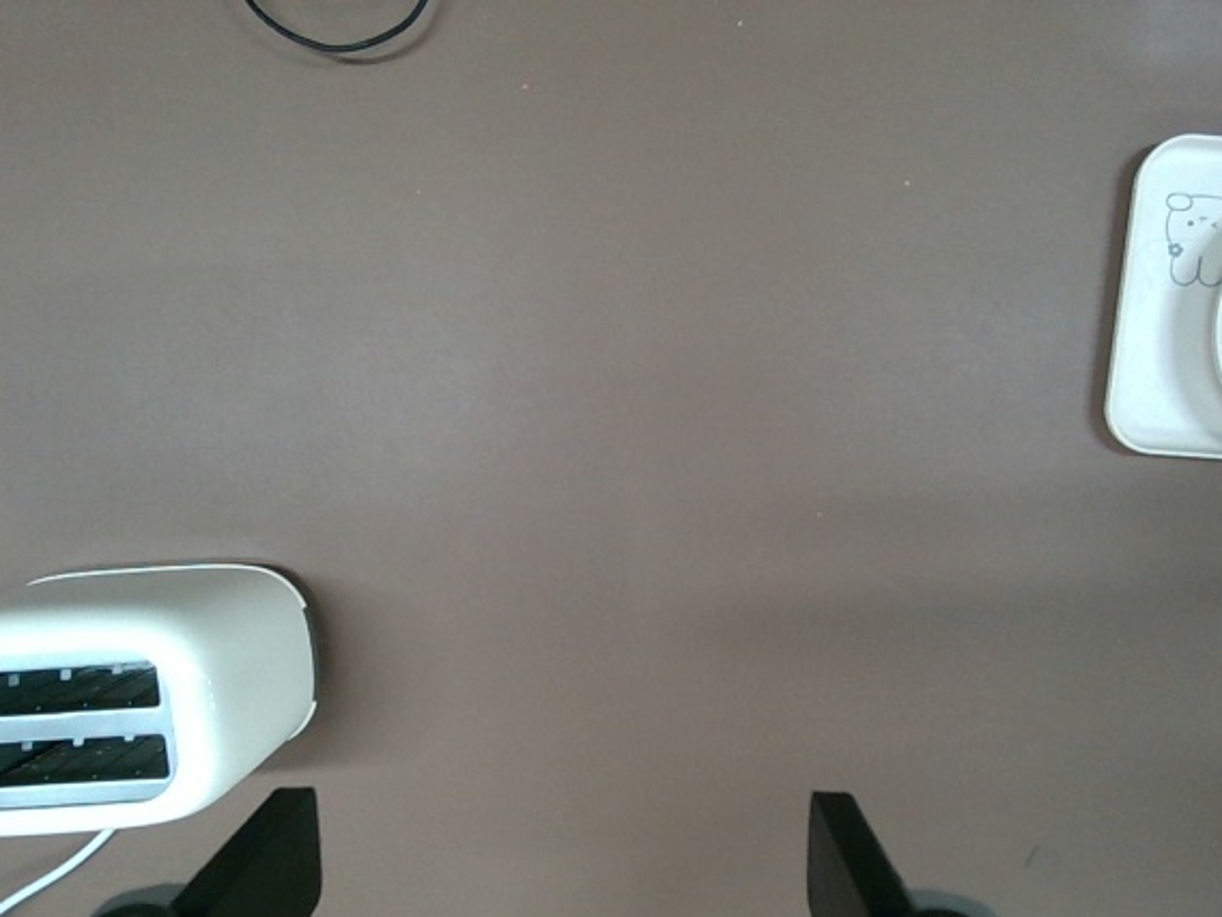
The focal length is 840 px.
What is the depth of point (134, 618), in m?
0.466
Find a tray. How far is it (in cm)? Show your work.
Location: (1203, 188)
Endpoints: (1201, 136), (1201, 457)
Size in pixels = 457 - 136 = 321 px
True size ≈ 22.6 cm
Distance = focal length · true size / size in pixels = 840 · 22.6 / 321 = 59.1 cm
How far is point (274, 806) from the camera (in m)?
0.141
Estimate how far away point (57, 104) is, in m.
0.579
